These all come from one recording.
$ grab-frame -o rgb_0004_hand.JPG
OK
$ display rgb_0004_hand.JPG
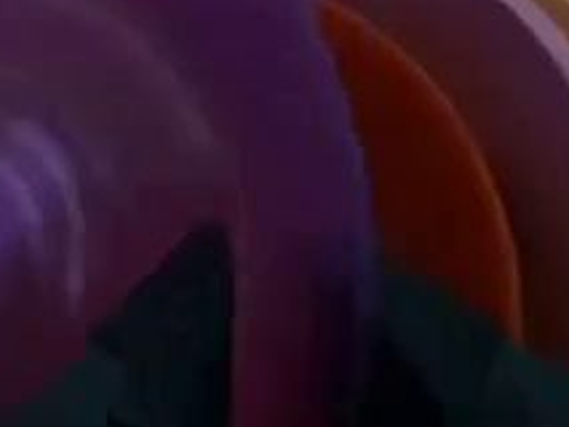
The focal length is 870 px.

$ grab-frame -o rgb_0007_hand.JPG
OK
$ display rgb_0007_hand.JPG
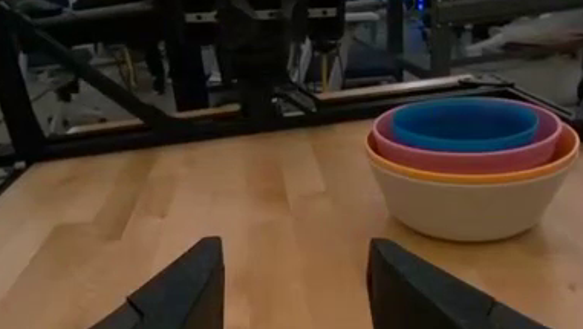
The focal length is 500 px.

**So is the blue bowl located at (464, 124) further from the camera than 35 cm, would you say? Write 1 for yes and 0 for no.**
1

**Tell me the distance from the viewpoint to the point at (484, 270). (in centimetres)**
38.6 cm

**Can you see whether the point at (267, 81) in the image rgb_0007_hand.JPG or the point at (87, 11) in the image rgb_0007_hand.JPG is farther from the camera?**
the point at (87, 11) in the image rgb_0007_hand.JPG

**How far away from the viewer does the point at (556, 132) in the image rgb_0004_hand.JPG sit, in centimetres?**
13.2 cm

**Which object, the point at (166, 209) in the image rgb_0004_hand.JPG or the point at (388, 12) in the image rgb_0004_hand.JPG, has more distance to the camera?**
the point at (388, 12) in the image rgb_0004_hand.JPG

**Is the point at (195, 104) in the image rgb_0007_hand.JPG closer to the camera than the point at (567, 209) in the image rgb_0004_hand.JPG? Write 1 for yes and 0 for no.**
0

